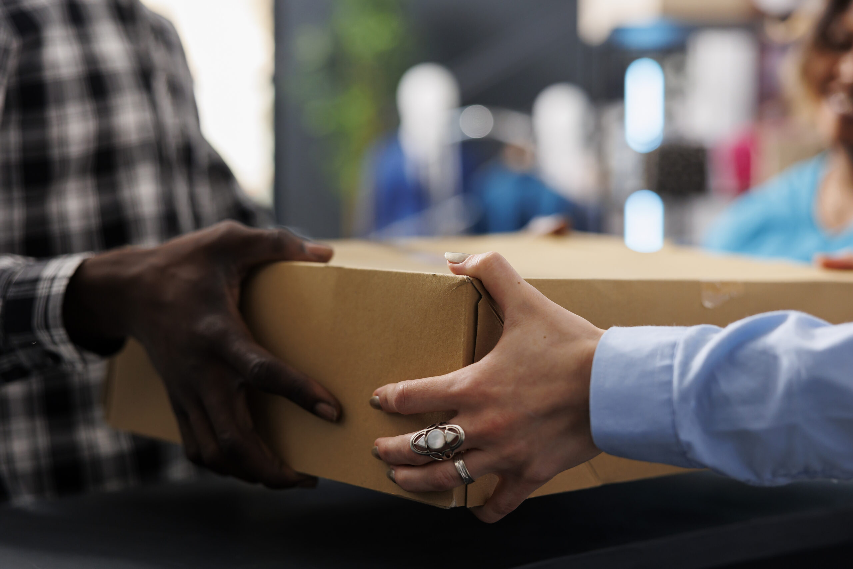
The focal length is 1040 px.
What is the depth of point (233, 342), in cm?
80.5
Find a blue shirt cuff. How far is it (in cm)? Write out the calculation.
Pixel: (635, 394)
Opposite edges: (632, 328), (640, 459)
Size in the image = sqrt((640 - 632)^2 + (459 - 328)^2) = 131 px
Real size ≈ 9.2 cm
Depth = focal length * real size / size in the image = 1040 * 9.2 / 131 = 73.0 cm
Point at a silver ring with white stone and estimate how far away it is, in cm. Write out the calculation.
Pixel: (437, 441)
Opposite edges: (409, 445), (464, 436)
Size in the image = sqrt((464 - 409)^2 + (445 - 436)^2) = 56 px
Real size ≈ 3.9 cm
Depth = focal length * real size / size in the image = 1040 * 3.9 / 56 = 72.4 cm
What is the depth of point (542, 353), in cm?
72.8
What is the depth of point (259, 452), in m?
0.83
